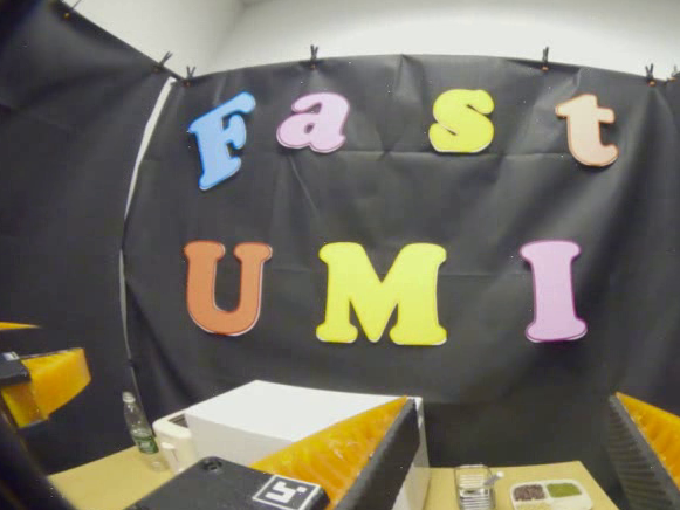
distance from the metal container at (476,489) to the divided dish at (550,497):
162 millimetres
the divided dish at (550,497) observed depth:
521 millimetres
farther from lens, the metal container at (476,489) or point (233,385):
Point (233,385)
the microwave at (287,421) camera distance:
624 millimetres
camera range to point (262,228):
1079 millimetres
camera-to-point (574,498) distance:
488 millimetres
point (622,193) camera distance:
773 millimetres
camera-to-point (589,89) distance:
871 millimetres
